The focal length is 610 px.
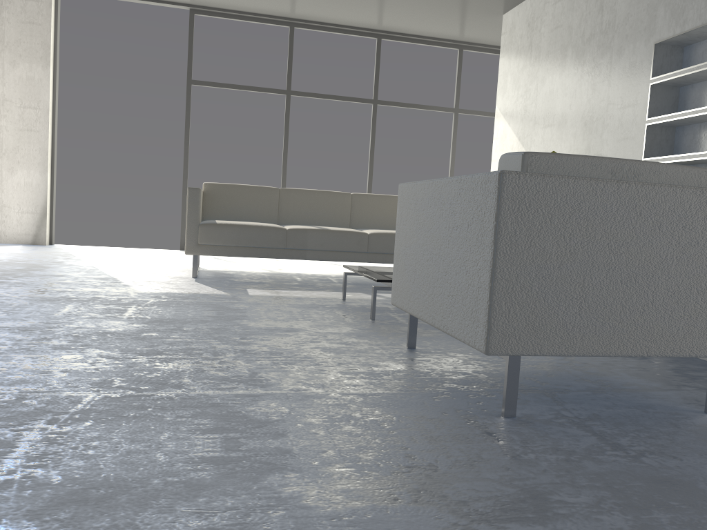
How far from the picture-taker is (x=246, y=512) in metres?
0.94

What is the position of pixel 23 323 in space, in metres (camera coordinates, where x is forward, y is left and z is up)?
(2.25, 1.21, -0.21)

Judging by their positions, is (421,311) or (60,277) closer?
(421,311)

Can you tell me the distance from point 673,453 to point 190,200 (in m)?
3.27

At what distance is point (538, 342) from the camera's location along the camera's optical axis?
1475mm

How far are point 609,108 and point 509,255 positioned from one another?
3328mm

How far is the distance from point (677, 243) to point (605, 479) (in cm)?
69

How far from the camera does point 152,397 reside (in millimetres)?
1479

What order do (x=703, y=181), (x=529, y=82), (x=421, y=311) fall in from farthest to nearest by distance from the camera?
(x=529, y=82)
(x=421, y=311)
(x=703, y=181)

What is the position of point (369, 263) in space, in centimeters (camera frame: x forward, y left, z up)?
(620, -16, 1)

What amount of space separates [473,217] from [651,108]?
9.68ft

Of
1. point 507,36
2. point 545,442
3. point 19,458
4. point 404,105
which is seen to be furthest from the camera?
point 404,105

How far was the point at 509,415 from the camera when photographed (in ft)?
4.90

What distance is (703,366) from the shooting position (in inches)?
88.2

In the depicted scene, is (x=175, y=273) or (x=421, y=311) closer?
(x=421, y=311)

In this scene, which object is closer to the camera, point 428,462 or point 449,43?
point 428,462

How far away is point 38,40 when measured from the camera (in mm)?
5804

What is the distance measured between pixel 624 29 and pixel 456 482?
3.99 m

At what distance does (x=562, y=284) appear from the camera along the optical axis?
1.47 meters

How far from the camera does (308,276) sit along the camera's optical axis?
4.58 metres

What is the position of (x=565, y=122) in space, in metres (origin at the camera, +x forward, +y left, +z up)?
(4.79, -1.66, 1.12)

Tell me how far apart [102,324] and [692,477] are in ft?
6.49

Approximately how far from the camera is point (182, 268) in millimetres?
4617
